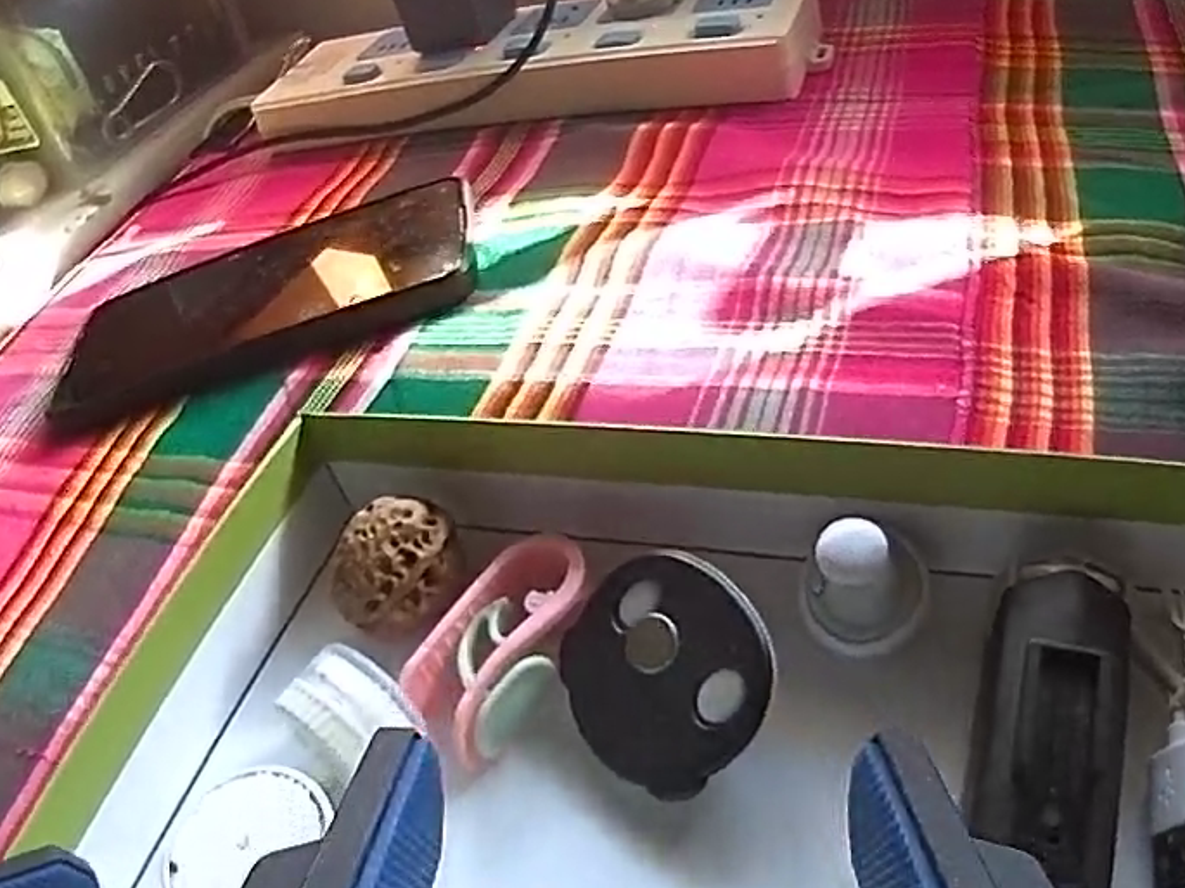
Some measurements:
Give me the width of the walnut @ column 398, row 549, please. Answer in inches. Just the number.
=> 1.0
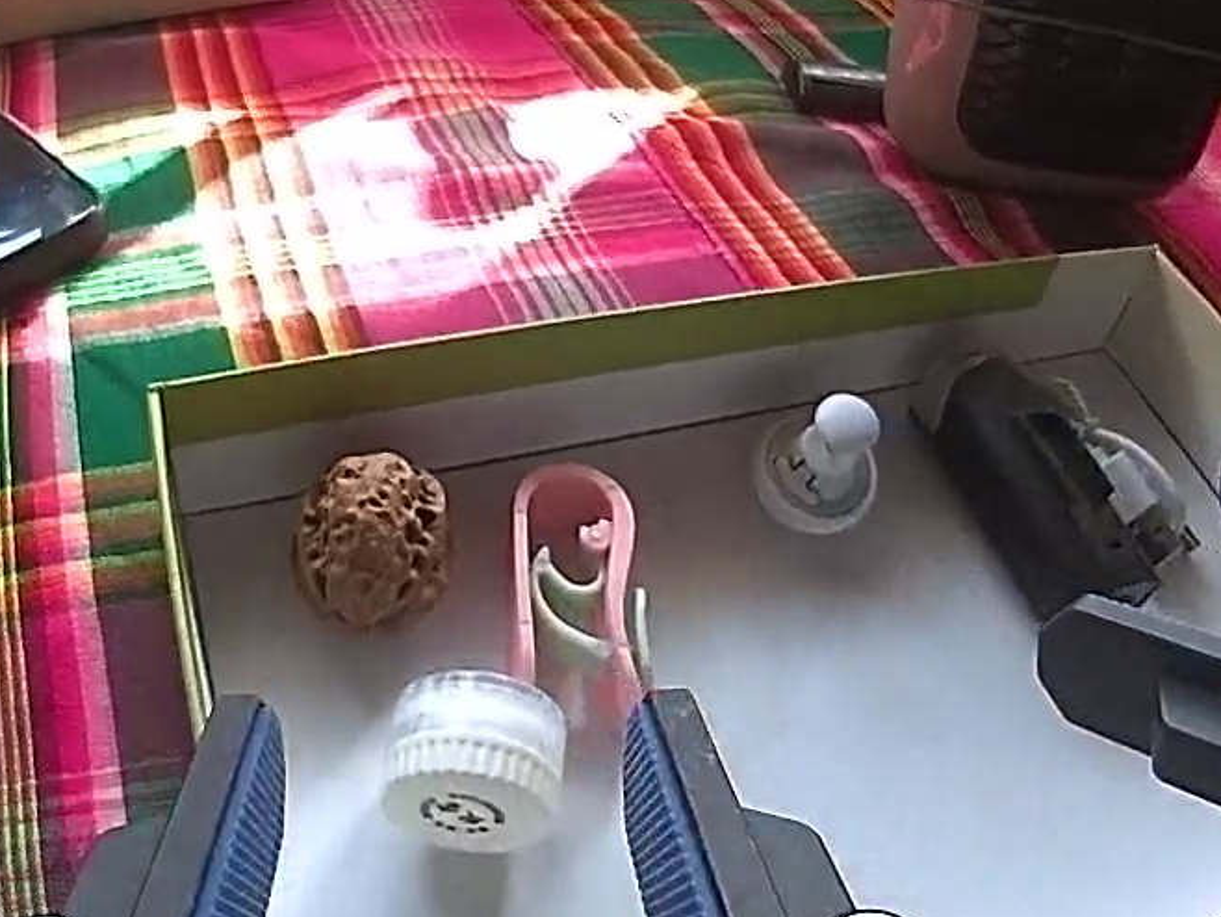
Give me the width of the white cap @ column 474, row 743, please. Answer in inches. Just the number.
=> 1.0
